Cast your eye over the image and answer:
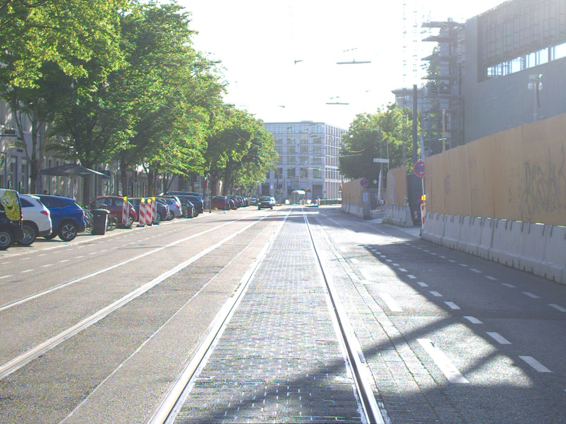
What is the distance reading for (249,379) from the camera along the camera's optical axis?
395 inches

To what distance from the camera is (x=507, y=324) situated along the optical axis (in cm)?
1465

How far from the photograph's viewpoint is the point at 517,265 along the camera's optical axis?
26.8 m

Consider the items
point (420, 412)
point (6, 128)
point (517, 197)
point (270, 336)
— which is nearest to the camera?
point (420, 412)

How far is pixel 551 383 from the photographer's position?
10067 mm

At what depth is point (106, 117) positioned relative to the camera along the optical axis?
57.5 m

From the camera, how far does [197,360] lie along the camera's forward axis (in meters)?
11.1

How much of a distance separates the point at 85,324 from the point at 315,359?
12.9 ft

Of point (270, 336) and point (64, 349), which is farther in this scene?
point (270, 336)

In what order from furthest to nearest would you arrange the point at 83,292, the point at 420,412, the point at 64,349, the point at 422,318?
the point at 83,292 → the point at 422,318 → the point at 64,349 → the point at 420,412

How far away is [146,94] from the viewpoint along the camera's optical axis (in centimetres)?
5596

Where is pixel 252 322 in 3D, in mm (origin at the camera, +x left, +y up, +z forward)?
(360, -1307, 14374)

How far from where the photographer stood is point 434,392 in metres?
9.38

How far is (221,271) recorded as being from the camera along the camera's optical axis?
23598 mm

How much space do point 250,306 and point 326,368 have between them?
5.77 m

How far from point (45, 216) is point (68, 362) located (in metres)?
28.7

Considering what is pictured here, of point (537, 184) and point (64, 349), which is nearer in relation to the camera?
point (64, 349)

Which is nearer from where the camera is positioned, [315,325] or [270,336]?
[270,336]

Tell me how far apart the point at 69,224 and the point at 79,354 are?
32814mm

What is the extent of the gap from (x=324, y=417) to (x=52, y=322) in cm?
680

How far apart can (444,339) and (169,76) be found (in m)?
49.2

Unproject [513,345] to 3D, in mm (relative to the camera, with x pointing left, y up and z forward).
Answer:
(-2400, -1382, 12628)

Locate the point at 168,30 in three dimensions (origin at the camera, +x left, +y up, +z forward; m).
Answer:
(5.30, 8.38, 56.29)
